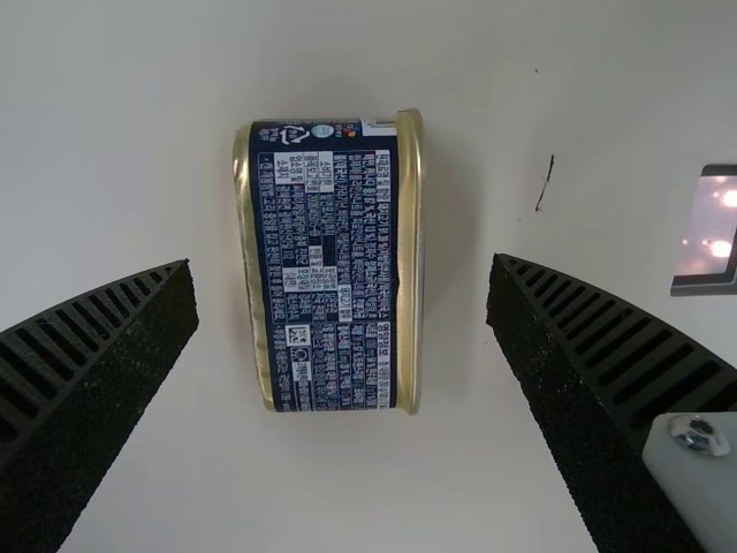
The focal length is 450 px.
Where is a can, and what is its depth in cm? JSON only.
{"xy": [328, 189], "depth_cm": 12.1}
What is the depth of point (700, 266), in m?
0.212
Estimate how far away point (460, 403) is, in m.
0.222
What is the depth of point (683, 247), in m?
0.208
